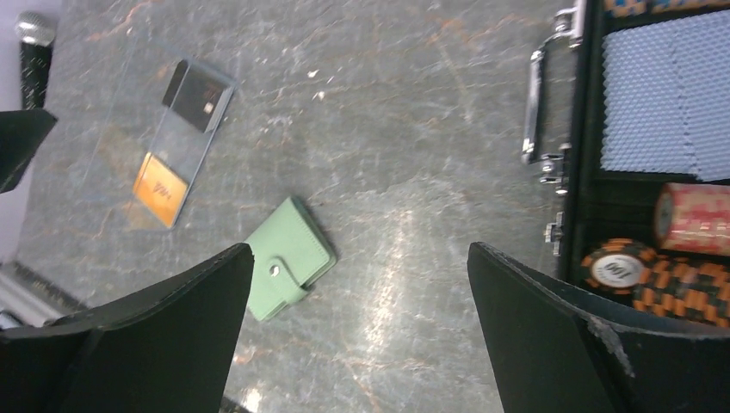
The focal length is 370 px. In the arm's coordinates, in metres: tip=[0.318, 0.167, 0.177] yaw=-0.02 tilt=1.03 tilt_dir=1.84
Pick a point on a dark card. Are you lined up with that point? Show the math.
Dark card: pixel (201, 92)
Where the gripper would land if lowered straight down: (452, 244)
Error right in the image ≈ -0.287 m
Error up in the image ≈ 0.175 m
Image right, in the arm's axes = (cos(yaw), sin(yaw)) = (cos(-0.02), sin(-0.02)) = (1.000, -0.020)
Image up, in the arm's axes = (-sin(yaw), cos(yaw)) = (0.020, 1.000)
Move = error right × image right + error up × image up = -0.287 × (1.000, -0.020) + 0.175 × (0.020, 1.000) = (-0.283, 0.181) m
Target = tip + move = (0.318, 0.167) + (-0.283, 0.181) = (0.035, 0.348) m
Length of the move = √((-0.283)² + 0.181²) = 0.336 m
Lined up (within 0.02 m)? 0.336 ≥ 0.02, so no
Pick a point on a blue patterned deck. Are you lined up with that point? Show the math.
Blue patterned deck: pixel (663, 94)
Where the gripper would land if lowered straight down: (452, 244)
Error right in the image ≈ 0.134 m
Error up in the image ≈ 0.089 m
Image right, in the arm's axes = (cos(yaw), sin(yaw)) = (cos(-0.02), sin(-0.02)) = (1.000, -0.020)
Image up, in the arm's axes = (-sin(yaw), cos(yaw)) = (0.020, 1.000)
Move = error right × image right + error up × image up = 0.134 × (1.000, -0.020) + 0.089 × (0.020, 1.000) = (0.136, 0.086) m
Target = tip + move = (0.318, 0.167) + (0.136, 0.086) = (0.454, 0.253) m
Length of the move = √(0.136² + 0.086²) = 0.161 m
Lined up (within 0.02 m)? 0.161 ≥ 0.02, so no
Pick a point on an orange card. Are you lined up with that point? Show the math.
Orange card: pixel (162, 188)
Where the gripper would land if lowered straight down: (452, 244)
Error right in the image ≈ -0.354 m
Error up in the image ≈ 0.068 m
Image right, in the arm's axes = (cos(yaw), sin(yaw)) = (cos(-0.02), sin(-0.02)) = (1.000, -0.020)
Image up, in the arm's axes = (-sin(yaw), cos(yaw)) = (0.020, 1.000)
Move = error right × image right + error up × image up = -0.354 × (1.000, -0.020) + 0.068 × (0.020, 1.000) = (-0.353, 0.075) m
Target = tip + move = (0.318, 0.167) + (-0.353, 0.075) = (-0.035, 0.242) m
Length of the move = √((-0.353)² + 0.075²) = 0.361 m
Lined up (within 0.02 m)? 0.361 ≥ 0.02, so no
